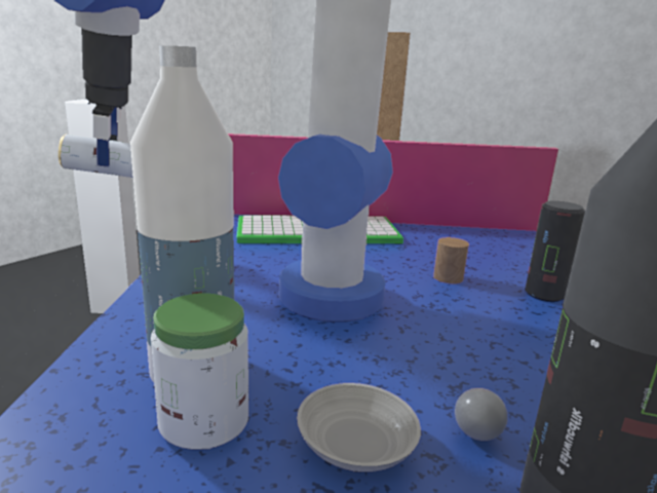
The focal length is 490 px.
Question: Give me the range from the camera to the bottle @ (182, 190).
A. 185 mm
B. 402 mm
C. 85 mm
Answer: B

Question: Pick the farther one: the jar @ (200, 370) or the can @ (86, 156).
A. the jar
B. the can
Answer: B

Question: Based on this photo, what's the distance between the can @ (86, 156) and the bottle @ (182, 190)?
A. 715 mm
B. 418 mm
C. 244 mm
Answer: B

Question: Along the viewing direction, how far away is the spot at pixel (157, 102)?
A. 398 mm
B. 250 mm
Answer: A

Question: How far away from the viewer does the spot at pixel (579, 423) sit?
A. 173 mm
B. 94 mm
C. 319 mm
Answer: C

